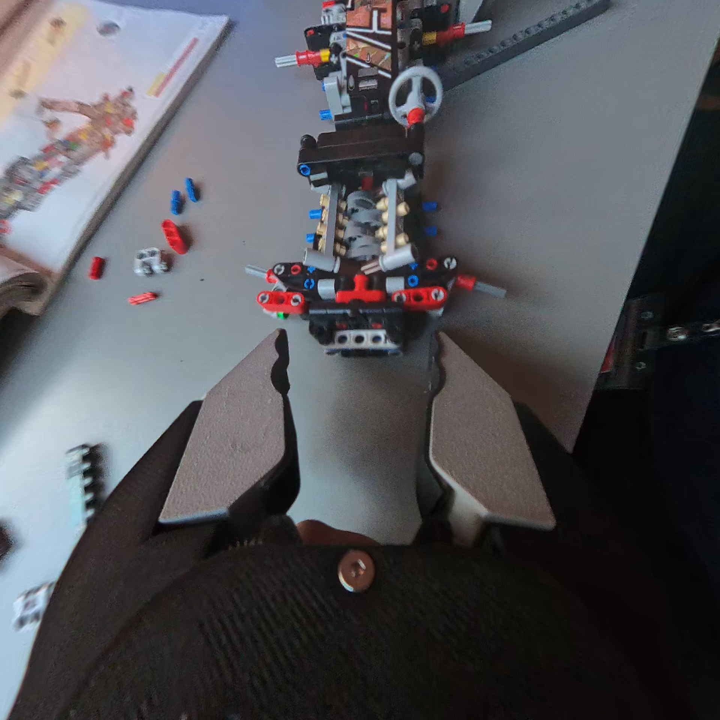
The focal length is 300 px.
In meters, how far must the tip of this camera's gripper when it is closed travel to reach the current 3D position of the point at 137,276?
0.154

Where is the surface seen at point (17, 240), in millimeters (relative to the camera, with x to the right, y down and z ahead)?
(-241, -84, 212)

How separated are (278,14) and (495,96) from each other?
0.631 feet

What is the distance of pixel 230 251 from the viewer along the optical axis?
188mm

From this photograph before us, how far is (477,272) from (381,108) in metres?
0.091

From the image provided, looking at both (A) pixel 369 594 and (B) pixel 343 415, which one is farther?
(B) pixel 343 415

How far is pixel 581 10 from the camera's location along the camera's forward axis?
0.594 ft

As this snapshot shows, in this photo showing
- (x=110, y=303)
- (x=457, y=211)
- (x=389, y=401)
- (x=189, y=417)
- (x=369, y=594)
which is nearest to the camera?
(x=369, y=594)

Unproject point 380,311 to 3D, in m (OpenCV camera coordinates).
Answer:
(0.008, -0.020, 0.125)

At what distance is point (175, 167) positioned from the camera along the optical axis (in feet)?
0.704

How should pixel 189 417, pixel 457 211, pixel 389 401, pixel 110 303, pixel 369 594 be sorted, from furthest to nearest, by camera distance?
pixel 110 303 → pixel 457 211 → pixel 389 401 → pixel 189 417 → pixel 369 594

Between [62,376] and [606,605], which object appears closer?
[606,605]

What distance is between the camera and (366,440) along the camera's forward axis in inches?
5.76

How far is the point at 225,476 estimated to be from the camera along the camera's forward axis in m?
0.069

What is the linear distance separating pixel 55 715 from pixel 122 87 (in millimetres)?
365

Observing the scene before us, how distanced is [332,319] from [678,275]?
0.180 metres

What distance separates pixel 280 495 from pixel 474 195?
0.180 metres

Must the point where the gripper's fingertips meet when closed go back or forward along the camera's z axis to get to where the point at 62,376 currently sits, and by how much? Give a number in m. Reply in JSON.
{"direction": "forward", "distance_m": 0.030}

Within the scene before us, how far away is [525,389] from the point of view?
14.1 cm

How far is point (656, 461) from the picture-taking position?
0.161 meters

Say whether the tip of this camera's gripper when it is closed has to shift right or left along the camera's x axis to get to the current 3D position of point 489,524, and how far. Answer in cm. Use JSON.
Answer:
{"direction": "right", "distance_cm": 2.7}

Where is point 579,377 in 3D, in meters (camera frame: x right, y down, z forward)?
(0.101, 0.008, 0.138)

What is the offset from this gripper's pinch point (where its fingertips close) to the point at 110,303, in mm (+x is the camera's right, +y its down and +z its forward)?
(-158, -21, 39)

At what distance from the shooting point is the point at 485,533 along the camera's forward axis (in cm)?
6.2

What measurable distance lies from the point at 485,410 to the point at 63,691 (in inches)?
3.71

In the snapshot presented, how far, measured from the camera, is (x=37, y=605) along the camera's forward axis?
14.1 centimetres

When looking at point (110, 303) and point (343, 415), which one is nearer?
point (343, 415)
